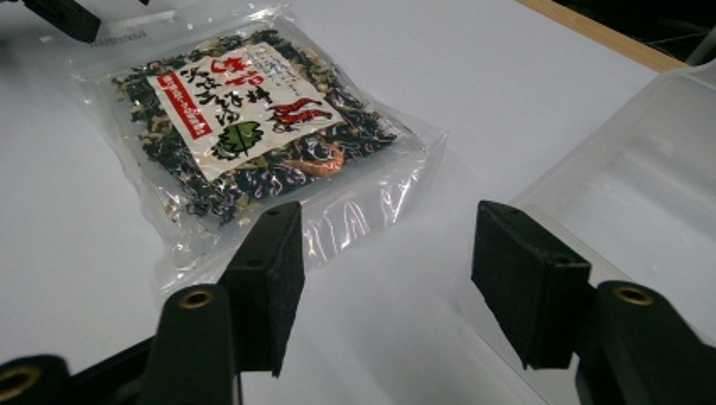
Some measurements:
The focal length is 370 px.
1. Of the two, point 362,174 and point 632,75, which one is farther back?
point 632,75
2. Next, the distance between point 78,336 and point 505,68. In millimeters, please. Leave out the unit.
353
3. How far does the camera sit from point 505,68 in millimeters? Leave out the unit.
318
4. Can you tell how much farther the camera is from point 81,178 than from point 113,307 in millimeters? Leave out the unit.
48
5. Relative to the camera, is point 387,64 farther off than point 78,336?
yes
